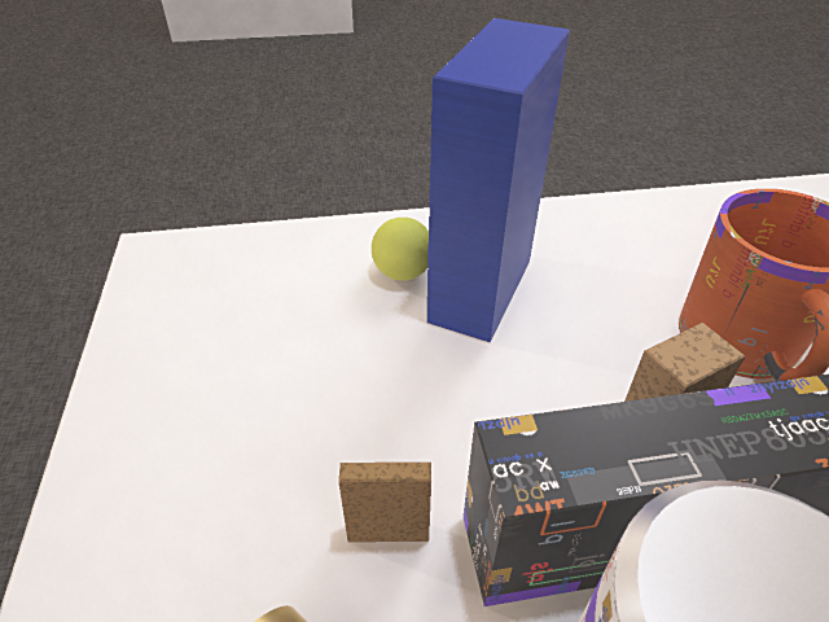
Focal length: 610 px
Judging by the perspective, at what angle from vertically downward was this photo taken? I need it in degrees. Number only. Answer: 46
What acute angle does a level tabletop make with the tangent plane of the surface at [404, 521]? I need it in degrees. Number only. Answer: 90
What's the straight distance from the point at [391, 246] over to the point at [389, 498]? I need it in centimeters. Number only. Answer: 16.7
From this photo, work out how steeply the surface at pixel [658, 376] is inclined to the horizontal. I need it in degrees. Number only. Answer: 90
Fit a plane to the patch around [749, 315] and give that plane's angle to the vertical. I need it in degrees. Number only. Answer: 2
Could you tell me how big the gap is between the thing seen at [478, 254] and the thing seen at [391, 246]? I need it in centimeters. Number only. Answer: 1.2
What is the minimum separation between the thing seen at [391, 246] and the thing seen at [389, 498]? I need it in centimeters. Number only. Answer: 15.3
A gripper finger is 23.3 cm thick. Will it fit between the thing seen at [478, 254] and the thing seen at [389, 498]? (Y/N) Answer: N
